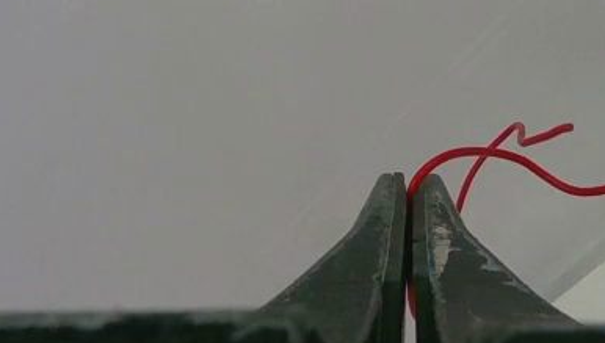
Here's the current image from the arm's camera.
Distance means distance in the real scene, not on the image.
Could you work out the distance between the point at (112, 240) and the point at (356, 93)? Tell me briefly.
Close to 20.6 centimeters.

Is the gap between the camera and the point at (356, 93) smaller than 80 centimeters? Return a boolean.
true

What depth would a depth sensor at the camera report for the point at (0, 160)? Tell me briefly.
Somewhere near 47.3 centimeters.

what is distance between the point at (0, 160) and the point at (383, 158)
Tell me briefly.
About 25.2 centimeters apart.

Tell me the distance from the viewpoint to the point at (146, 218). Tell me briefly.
Around 51.3 centimeters.

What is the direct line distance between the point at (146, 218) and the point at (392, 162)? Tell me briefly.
Estimated: 18.0 centimeters.

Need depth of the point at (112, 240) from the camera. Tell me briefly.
Around 52.3 centimeters.

